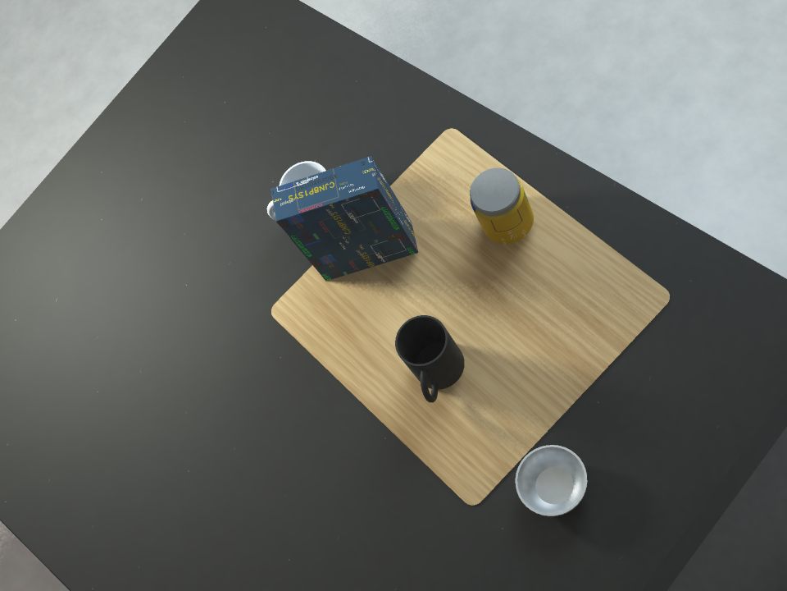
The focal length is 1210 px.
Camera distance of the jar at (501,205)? 1.79 m
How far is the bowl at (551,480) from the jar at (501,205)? 0.41 m
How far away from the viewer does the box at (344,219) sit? 1.79 m
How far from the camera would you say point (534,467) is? 1.73 m
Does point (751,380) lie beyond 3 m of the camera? No
